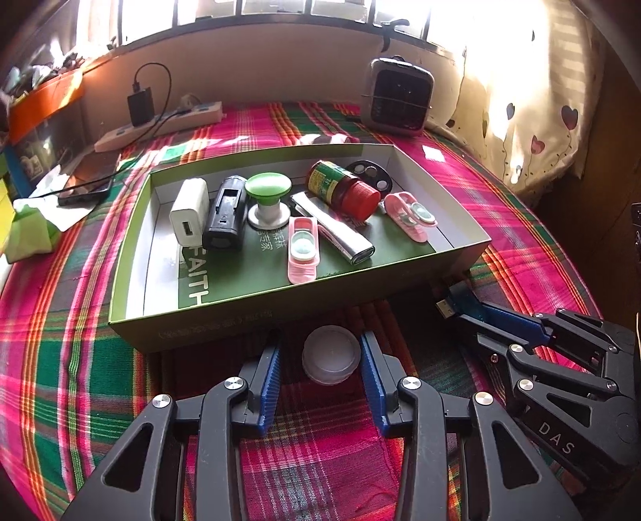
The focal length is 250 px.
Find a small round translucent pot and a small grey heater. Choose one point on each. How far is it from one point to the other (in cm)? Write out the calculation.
Small round translucent pot: at (331, 355), depth ≈ 11.1 cm
Small grey heater: at (401, 96), depth ≈ 30.8 cm
Offset across the image ≈ 34.4 cm
Depth offset = 30.8 - 11.1 = 19.7 cm
Straight-line distance = √(offset across the image² + depth offset²) = √(34.4² + 19.7²) = 39.6 cm
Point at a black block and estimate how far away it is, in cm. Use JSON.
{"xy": [226, 213], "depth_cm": 15.6}
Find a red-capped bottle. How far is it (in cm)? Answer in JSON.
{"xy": [341, 188], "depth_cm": 17.8}
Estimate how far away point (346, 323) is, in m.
0.140
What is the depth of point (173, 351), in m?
0.116
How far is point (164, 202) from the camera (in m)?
0.188
